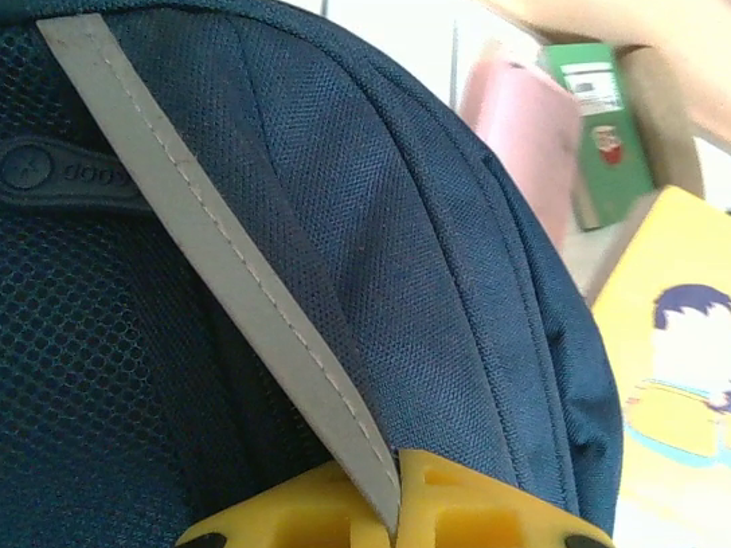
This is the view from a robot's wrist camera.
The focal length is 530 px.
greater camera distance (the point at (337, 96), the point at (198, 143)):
the point at (337, 96)
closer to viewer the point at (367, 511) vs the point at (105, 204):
the point at (367, 511)
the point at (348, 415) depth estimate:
72 mm
